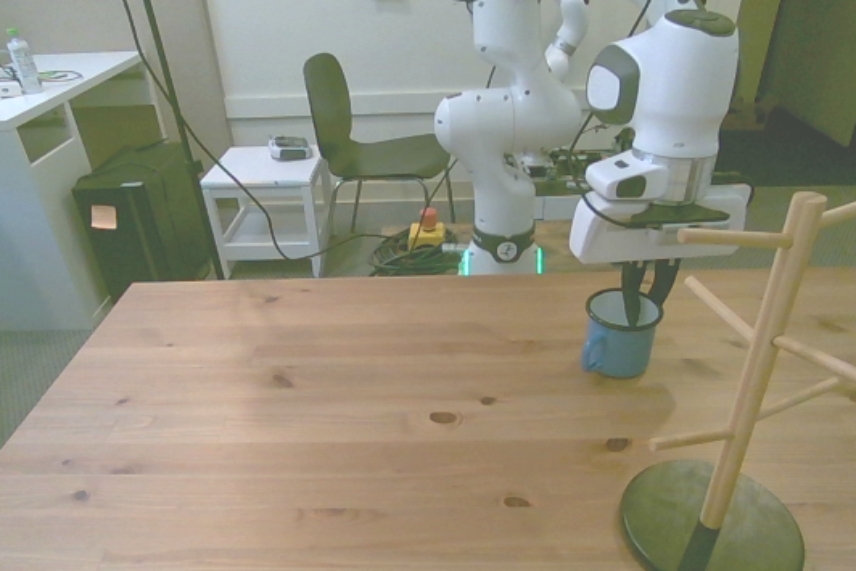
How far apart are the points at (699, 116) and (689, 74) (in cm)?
4.2
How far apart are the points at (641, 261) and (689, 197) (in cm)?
9.6
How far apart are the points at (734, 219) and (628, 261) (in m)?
0.12
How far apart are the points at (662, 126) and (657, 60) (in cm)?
6.3
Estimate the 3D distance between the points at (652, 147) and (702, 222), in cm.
11.9
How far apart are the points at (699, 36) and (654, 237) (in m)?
0.21
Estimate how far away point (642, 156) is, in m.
0.66
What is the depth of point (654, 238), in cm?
70.7
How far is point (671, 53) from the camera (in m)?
0.60
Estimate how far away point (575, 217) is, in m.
0.71
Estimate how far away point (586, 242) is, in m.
0.69
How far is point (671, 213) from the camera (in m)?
0.70
